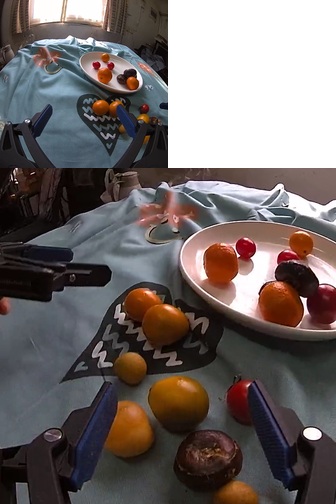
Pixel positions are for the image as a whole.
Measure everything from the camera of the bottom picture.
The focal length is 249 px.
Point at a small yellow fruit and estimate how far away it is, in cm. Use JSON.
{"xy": [130, 368], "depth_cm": 19.2}
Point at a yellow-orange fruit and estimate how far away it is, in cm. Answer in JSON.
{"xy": [179, 402], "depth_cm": 15.1}
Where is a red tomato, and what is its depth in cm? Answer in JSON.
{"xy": [239, 401], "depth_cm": 16.1}
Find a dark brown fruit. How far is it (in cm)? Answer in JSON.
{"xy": [208, 458], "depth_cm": 12.8}
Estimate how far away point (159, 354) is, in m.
0.226
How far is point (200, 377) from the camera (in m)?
0.204
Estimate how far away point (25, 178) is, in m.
2.142
